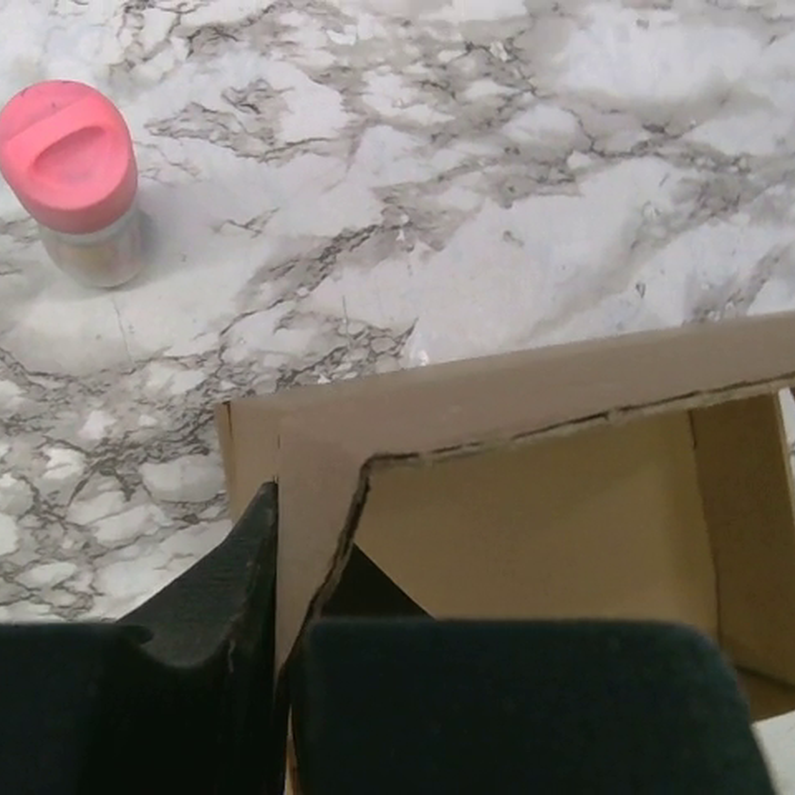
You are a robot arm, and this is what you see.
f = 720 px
Would the pink cap at (x=65, y=156) sit on the left once the photo is rotated through 180 degrees?
No.
If only the left half of the picture were blacked out, would the paper box at (x=552, y=481) be mostly blacked out too?
No.
After a vertical flip of this frame, where would the pink cap at (x=65, y=156) appear: left or right?
Left.
Scanning sideways across the image, starting from which edge, right or left, would the paper box at (x=552, y=481) turn up later?
Left.
